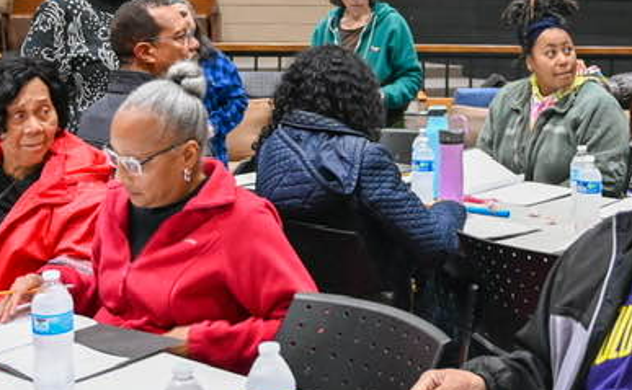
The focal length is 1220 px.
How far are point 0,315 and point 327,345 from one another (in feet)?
2.67

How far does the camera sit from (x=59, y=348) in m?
2.30

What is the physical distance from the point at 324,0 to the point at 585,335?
10936 mm

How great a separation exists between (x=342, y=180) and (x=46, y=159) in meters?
0.86

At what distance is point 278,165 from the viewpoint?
352 cm

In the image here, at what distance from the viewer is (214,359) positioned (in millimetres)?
2771

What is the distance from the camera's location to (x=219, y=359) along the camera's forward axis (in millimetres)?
2770

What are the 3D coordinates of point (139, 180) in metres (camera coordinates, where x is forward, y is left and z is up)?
(2.90, 0.41, 0.04)

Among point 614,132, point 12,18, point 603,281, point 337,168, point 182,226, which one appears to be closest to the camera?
point 603,281

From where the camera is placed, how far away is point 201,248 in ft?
9.36

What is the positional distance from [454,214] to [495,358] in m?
1.49

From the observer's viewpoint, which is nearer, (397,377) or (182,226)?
(397,377)

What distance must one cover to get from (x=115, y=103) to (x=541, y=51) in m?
1.68

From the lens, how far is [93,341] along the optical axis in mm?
2643

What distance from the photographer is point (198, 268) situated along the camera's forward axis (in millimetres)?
2848

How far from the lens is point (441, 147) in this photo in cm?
422

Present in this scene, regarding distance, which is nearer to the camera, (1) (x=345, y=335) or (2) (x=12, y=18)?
(1) (x=345, y=335)

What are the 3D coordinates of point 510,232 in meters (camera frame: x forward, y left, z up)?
(3.79, -0.61, -0.12)

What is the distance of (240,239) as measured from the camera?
283 centimetres

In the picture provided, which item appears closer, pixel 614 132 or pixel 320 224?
pixel 320 224

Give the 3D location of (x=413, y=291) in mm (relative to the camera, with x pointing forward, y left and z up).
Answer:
(4189, -337, -330)

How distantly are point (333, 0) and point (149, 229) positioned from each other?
10.4ft

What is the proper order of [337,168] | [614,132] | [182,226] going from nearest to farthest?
1. [182,226]
2. [337,168]
3. [614,132]
